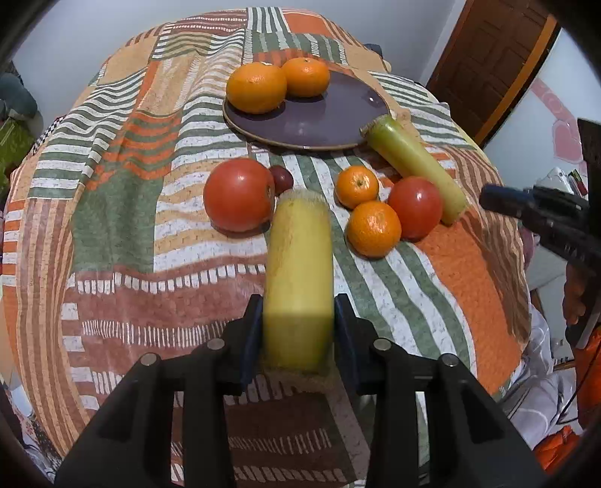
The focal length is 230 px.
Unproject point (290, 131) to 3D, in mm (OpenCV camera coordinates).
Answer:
(-11, -111, 213)

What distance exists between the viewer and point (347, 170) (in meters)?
0.17

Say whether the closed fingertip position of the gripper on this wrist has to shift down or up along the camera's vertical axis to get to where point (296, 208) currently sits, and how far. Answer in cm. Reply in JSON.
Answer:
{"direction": "up", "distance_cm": 5.4}

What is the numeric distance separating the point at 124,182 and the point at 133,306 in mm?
111

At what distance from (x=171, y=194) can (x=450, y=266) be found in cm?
22.7

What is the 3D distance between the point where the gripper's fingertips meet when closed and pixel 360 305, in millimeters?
36

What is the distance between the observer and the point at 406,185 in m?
0.15

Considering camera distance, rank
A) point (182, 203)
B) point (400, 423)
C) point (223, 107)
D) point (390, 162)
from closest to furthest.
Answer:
point (400, 423)
point (182, 203)
point (390, 162)
point (223, 107)

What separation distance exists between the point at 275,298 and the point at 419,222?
11.2 cm

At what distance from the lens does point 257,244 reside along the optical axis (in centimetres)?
15.1

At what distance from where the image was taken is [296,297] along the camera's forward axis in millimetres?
99

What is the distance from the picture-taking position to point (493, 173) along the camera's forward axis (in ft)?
0.76

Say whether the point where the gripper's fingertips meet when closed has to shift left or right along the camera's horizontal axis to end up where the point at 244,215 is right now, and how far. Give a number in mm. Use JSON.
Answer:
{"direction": "left", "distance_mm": 34}

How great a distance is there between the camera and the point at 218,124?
206 millimetres

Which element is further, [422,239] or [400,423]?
[422,239]

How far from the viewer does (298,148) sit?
0.617 ft

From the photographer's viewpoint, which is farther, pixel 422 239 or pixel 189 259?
pixel 422 239

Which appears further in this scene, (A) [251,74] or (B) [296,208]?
(A) [251,74]

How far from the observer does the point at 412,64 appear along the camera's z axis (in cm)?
141.1

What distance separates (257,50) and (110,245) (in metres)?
0.40

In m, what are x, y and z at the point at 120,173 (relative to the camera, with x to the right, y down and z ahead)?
(-0.165, -0.063, 0.156)

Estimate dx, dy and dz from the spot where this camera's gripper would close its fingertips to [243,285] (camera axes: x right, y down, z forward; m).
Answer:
(-0.035, -0.009, 0.003)

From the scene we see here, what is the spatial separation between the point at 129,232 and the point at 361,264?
16.8 centimetres

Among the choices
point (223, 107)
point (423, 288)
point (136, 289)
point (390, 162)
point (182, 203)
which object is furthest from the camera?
point (223, 107)

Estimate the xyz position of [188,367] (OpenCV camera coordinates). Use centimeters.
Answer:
(-3.7, 4.1, 6.1)

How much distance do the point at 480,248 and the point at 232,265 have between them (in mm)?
209

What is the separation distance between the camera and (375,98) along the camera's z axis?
0.24 meters
